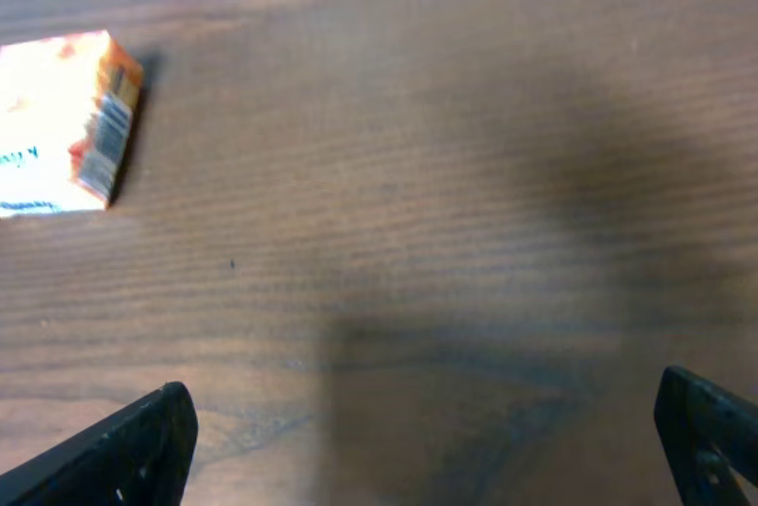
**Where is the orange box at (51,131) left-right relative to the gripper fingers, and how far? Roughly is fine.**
left by 14 centimetres

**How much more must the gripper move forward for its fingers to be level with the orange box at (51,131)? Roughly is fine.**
approx. 10 centimetres

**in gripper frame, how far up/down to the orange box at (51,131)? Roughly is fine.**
up by 4 centimetres

